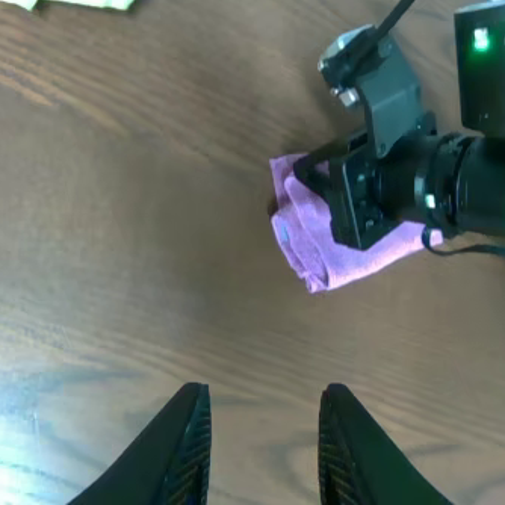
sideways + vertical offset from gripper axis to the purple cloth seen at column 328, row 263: right by 5.6 centimetres; down by 12.9 centimetres
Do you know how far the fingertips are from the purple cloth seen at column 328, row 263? 31.7 centimetres
